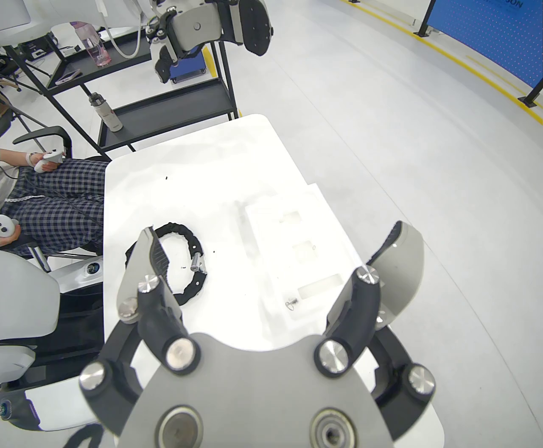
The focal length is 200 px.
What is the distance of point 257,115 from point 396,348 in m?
0.821

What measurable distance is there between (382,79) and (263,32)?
230.4 centimetres

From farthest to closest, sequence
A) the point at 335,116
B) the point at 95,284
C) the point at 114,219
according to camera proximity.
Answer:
the point at 335,116, the point at 95,284, the point at 114,219

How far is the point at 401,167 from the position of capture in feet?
4.396

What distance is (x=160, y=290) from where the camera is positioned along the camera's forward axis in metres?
0.080

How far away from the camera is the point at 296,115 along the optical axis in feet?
5.584

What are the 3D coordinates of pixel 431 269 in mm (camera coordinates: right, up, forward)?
(895, -293, 1009)

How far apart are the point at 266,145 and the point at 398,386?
2.255ft

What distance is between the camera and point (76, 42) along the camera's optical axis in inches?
101.09

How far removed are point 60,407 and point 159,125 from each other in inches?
50.65

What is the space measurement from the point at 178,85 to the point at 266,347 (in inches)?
101.69

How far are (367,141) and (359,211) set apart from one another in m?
0.621

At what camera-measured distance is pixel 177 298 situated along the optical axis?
0.447 m

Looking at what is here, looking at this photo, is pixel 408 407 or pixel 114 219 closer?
pixel 408 407

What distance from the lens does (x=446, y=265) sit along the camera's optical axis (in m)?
1.010

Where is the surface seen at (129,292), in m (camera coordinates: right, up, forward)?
(-0.057, -0.033, 0.084)

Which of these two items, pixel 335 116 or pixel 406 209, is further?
pixel 335 116

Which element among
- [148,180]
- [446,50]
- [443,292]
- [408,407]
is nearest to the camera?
[408,407]

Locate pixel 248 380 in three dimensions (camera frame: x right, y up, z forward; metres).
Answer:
(-0.004, -0.046, 0.054)

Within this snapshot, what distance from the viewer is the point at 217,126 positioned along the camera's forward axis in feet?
2.467

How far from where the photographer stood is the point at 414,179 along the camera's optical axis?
1285 millimetres

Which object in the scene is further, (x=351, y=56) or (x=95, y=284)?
(x=351, y=56)

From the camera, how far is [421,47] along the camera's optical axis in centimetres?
214.3
